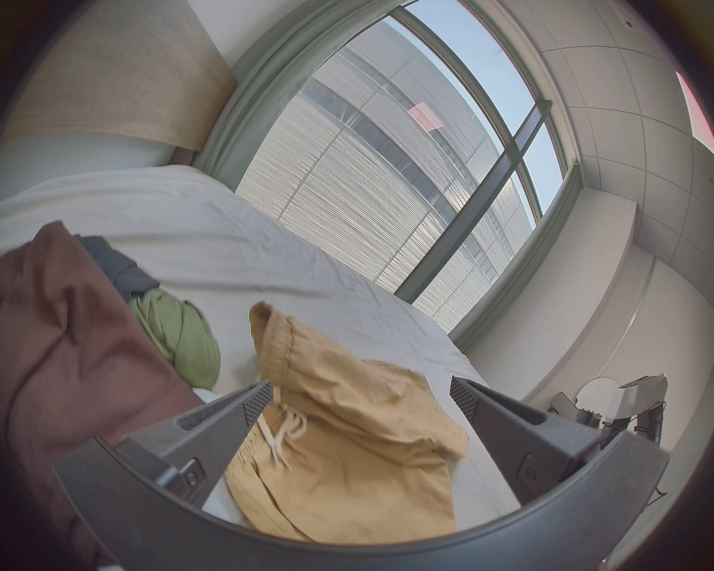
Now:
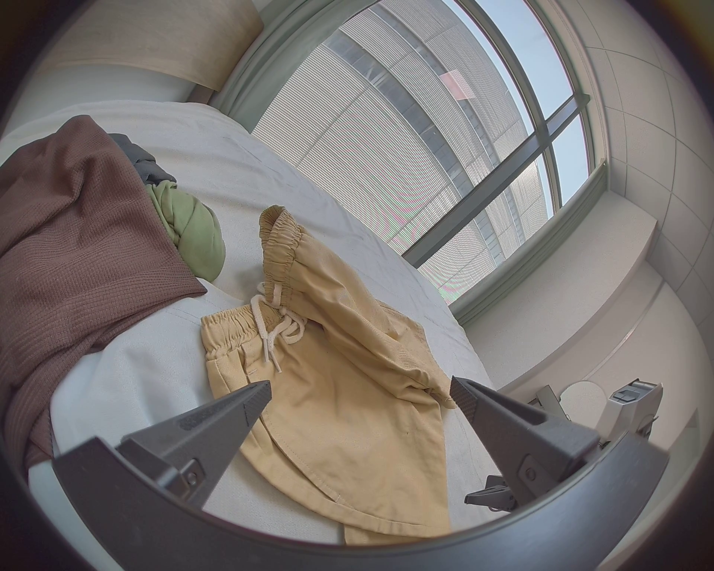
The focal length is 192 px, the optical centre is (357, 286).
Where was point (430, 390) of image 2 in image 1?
[436, 450]
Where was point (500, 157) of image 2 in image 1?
[475, 178]
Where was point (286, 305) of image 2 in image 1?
[287, 401]
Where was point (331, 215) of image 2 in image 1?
[320, 272]
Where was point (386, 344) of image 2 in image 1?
[387, 424]
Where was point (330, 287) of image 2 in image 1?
[326, 388]
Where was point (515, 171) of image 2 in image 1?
[494, 192]
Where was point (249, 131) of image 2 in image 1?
[232, 189]
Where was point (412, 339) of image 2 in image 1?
[415, 392]
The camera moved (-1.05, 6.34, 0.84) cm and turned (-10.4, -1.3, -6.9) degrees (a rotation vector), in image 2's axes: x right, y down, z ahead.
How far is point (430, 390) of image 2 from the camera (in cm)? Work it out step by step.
Match in image 1: (436, 450)
Lens distortion: too large to triangulate
Estimated depth ≈ 25.6 cm
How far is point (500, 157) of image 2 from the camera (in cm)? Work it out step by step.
Match in image 1: (475, 178)
Lens distortion: too large to triangulate
Estimated depth ≈ 109.3 cm
